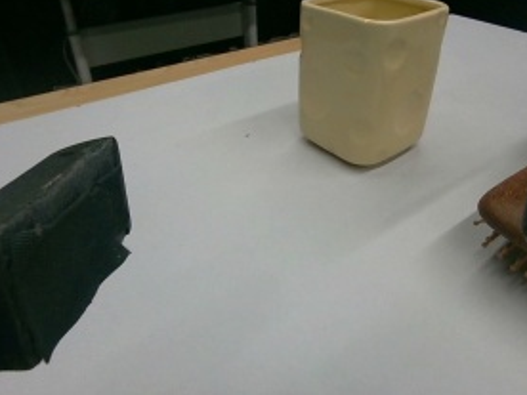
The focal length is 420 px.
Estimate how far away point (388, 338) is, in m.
0.19
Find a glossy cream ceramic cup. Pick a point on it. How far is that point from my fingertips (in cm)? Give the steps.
Where the fingertips would meet: pixel (333, 193), depth ≈ 11.2 cm
Glossy cream ceramic cup: pixel (373, 31), depth ≈ 24.7 cm
Ahead = object depth - fingertip depth = 24.7 - 11.2 = 13.5 cm
Right of the fingertips ≈ 3.7 cm
Down from the fingertips ≈ -8.9 cm
Total distance = √(ahead² + right² + down²) = √(13.5² + 3.7² + (-8.9)²) = 16.6 cm
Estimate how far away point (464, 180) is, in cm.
30.0
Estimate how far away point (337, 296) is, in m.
0.21
